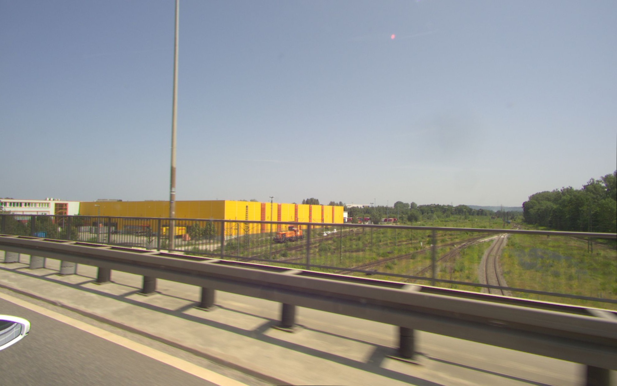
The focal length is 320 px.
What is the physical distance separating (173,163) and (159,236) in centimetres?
207

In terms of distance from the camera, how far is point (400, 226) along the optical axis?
5.61 metres

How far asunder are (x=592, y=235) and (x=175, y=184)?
9299 millimetres

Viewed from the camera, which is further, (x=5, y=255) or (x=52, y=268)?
(x=5, y=255)

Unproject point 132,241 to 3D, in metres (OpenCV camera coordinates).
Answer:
(-5.35, 1.25, 9.55)

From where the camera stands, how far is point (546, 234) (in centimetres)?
449

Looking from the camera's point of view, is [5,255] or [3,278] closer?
[3,278]

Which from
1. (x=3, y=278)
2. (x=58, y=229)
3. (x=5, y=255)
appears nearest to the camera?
(x=3, y=278)

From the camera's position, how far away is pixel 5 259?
7.44m

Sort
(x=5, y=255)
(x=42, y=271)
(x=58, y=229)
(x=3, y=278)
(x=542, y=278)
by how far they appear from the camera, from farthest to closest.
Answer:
(x=542, y=278) > (x=58, y=229) > (x=5, y=255) > (x=42, y=271) > (x=3, y=278)

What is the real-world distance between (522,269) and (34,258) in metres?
70.2

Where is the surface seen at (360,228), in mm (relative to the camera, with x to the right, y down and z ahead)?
(987, 548, 6100)

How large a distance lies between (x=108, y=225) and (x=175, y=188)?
2.92m

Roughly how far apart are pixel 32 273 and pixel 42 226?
7.73 meters

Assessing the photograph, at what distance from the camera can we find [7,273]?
6.31m

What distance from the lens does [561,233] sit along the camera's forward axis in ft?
14.3

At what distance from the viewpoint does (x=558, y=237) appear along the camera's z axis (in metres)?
4.44

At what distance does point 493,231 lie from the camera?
4.82 m

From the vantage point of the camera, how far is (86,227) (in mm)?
10862

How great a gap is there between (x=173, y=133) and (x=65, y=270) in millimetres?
4546

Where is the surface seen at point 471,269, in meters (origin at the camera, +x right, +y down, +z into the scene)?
(30.16, 12.43, 58.32)

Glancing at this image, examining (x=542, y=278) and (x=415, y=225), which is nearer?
(x=415, y=225)

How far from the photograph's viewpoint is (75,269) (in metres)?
6.22
